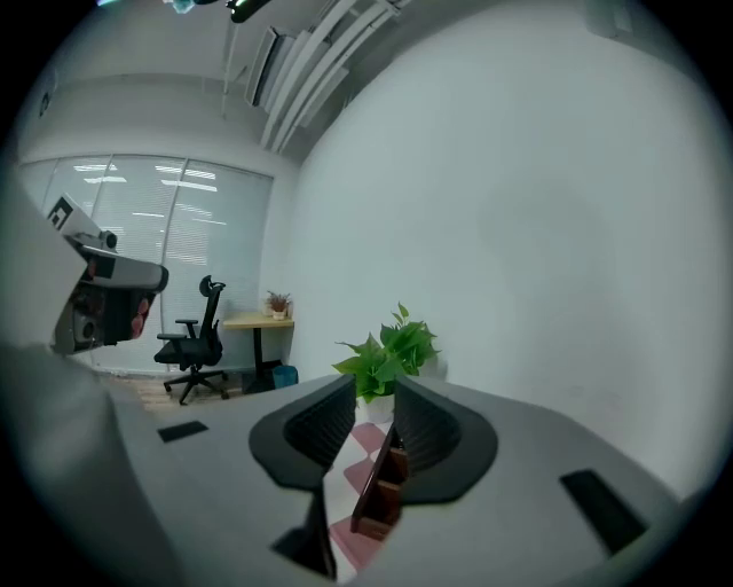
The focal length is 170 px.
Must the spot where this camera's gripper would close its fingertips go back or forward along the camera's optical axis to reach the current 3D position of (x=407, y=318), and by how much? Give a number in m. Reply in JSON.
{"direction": "forward", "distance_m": 0.338}

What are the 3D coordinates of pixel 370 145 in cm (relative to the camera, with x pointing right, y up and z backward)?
(0.5, 75.0, -73.1)

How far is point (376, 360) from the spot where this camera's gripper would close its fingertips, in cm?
30.9

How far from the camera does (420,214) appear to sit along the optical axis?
1.670 ft

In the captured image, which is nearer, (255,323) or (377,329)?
(377,329)

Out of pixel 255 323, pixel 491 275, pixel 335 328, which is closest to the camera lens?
pixel 491 275

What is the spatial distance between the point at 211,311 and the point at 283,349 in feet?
2.81

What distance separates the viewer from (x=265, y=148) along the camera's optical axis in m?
1.56

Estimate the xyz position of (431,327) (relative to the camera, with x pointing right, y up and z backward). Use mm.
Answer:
(176, -102, -474)

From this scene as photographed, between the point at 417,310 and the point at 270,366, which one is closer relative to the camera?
the point at 417,310

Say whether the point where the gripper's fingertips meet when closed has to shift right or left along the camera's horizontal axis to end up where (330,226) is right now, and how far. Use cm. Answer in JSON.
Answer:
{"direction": "left", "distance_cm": 22.7}

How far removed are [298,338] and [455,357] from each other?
1.28 meters

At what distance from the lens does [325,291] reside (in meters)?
0.98

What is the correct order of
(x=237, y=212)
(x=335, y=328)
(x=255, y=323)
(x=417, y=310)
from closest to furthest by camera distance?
(x=417, y=310) < (x=335, y=328) < (x=255, y=323) < (x=237, y=212)

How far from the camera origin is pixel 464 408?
6.2 cm

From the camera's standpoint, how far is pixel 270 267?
5.864 feet

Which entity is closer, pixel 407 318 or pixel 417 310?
pixel 407 318

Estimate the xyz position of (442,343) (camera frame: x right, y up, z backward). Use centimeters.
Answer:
(20.0, -14.1, -44.2)

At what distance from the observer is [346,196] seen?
0.87 meters

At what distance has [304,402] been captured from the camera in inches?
2.60

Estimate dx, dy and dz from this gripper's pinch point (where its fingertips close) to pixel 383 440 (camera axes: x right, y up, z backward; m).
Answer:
(0.037, -0.282, -0.211)

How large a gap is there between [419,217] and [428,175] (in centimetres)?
14.3

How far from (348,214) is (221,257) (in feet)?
5.22

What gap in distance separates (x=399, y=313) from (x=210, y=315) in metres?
1.55

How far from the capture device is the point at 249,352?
1.64m

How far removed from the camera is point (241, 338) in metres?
1.59

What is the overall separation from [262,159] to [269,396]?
2.54 meters
